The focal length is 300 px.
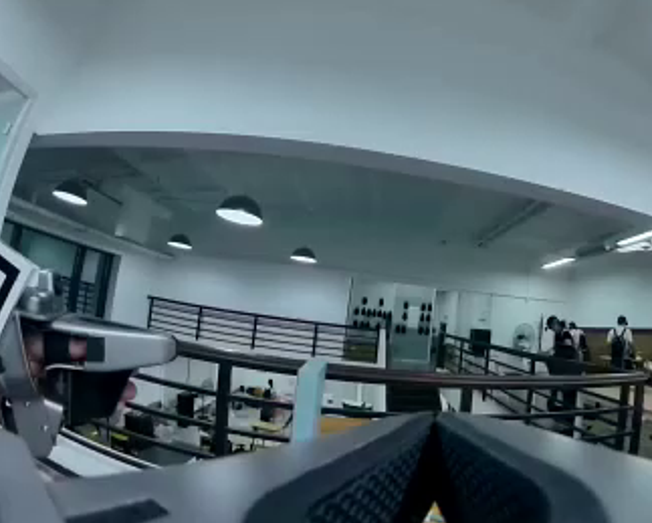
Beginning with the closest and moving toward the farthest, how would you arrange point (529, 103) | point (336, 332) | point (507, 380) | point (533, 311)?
point (507, 380)
point (529, 103)
point (533, 311)
point (336, 332)

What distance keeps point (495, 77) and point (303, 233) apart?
5054mm

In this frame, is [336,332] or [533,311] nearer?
[533,311]

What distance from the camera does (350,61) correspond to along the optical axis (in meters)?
1.697

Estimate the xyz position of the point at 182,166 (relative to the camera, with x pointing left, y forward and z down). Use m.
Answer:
(2.323, 4.913, -1.451)

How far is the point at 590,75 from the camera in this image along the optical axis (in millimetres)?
1493

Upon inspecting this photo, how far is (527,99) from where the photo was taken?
152.6 centimetres

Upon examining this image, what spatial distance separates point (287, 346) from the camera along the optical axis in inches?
254.94

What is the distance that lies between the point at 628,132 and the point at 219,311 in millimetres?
7167

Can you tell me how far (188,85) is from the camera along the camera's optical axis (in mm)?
1810

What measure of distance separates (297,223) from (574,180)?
544.1cm

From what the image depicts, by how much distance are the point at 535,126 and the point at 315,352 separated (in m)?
5.848

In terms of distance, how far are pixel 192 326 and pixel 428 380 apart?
6287mm

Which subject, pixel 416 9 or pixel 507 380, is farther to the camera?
pixel 416 9

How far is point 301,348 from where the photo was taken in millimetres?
6441

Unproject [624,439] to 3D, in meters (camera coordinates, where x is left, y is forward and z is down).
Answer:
(-1.784, 1.140, 1.211)

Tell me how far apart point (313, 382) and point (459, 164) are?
4.269ft

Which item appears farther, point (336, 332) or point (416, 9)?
point (336, 332)

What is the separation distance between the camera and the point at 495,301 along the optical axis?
17.327ft

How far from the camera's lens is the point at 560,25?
147.4 cm

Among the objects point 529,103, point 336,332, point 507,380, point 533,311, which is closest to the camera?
point 507,380

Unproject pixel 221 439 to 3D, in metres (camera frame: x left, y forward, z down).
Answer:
(0.580, 1.497, 0.874)

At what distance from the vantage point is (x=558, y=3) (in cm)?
133.6
